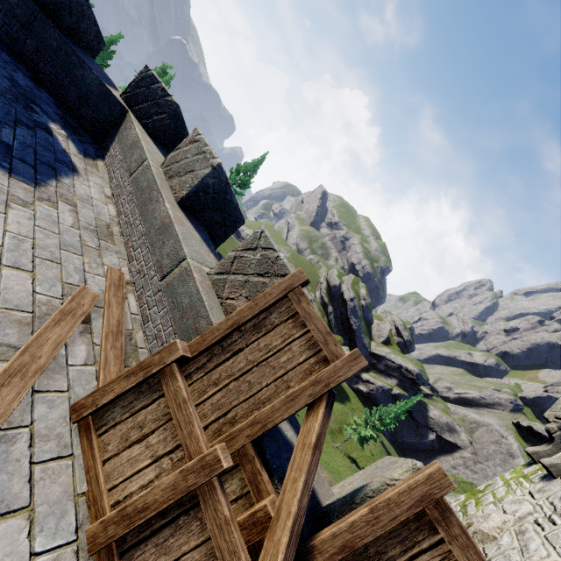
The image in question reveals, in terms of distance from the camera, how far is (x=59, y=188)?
4.31m

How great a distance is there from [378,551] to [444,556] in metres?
0.42

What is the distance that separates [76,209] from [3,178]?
89 centimetres

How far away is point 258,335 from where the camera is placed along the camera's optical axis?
2734mm

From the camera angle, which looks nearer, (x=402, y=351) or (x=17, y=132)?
(x=17, y=132)

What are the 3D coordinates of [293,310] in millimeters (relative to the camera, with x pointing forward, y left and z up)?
(2717, -123, -293)

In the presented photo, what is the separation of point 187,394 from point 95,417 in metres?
0.87

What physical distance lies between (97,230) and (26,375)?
108 inches

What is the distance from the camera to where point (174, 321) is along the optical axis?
11.5 feet

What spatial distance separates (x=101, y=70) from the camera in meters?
6.67

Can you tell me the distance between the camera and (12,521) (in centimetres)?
178

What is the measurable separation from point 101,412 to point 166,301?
1.56 meters

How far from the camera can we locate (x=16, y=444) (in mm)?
2020

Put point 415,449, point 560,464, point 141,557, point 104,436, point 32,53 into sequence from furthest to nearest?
point 415,449, point 32,53, point 560,464, point 104,436, point 141,557

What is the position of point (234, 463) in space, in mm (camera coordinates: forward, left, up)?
(2391, 392, -1558)

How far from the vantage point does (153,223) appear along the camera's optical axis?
174 inches

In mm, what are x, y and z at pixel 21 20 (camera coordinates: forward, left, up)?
(5816, 5371, 5389)

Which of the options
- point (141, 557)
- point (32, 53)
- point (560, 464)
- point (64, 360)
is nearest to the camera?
point (141, 557)

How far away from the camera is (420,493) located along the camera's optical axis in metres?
1.93

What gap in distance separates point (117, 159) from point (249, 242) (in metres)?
4.14

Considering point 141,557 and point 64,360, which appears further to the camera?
point 64,360

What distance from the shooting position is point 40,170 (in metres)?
4.21

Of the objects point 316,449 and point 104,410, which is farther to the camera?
point 104,410
